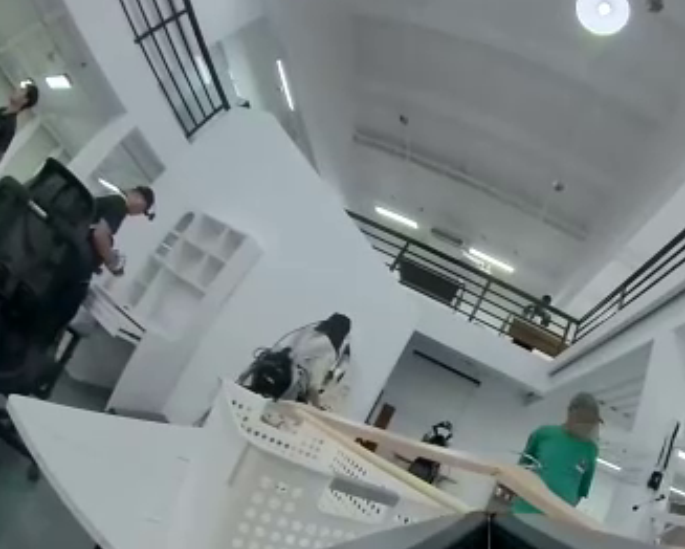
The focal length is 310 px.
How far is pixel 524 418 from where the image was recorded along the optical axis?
162.23 inches

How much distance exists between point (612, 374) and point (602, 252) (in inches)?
124.17

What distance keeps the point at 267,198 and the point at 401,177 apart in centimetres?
448.7

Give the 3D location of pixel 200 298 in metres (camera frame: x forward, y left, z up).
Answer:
(3.018, 1.282, -0.173)

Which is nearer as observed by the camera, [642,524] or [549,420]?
[642,524]

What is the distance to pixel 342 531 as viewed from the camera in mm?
260

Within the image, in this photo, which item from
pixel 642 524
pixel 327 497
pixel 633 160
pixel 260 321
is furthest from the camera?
pixel 633 160

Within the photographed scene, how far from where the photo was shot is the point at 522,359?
147.71 inches

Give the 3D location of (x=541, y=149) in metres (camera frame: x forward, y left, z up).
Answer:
(4.679, -3.102, 2.320)

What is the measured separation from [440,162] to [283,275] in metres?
4.67

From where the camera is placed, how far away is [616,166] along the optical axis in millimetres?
3781

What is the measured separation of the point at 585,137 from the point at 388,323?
4.30 m

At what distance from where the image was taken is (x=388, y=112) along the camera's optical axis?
6.35m

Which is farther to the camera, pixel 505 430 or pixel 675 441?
pixel 505 430

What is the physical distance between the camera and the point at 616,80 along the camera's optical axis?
305.7 cm

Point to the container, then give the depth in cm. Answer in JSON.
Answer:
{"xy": [296, 478], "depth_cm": 25.4}

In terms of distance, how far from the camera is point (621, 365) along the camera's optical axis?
1.98m

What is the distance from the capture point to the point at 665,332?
4.487 ft
